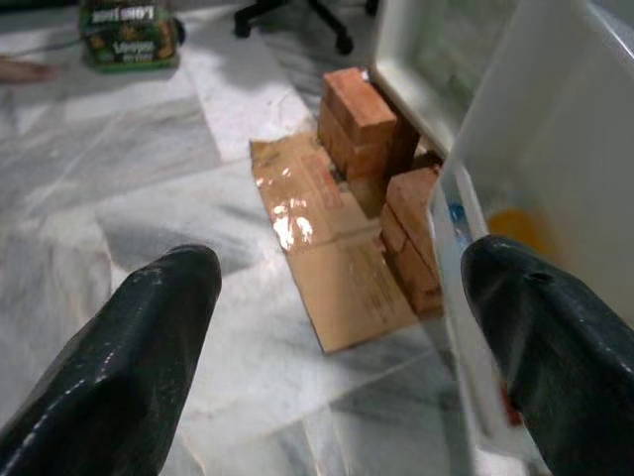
the spot at x=119, y=243 camera distance - 876 mm.
3D distance between the spot at x=119, y=243 and the spot at x=436, y=374 - 709 mm.
farther from viewpoint the spot at x=436, y=374 vs the spot at x=586, y=341 - The spot at x=436, y=374.
the spot at x=227, y=100 distance from viewpoint - 1157 mm.
